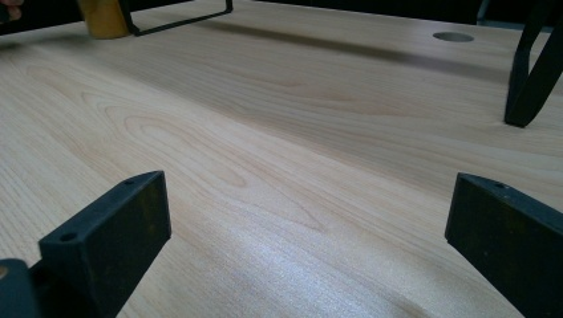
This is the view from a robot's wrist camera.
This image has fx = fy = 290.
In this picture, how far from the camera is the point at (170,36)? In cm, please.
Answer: 53.0 centimeters.
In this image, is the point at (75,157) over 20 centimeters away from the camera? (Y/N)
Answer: Y.
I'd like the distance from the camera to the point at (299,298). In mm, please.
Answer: 141 millimeters.
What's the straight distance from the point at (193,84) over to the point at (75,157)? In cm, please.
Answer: 16.1 centimeters.
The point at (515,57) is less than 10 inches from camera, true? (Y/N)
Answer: N.
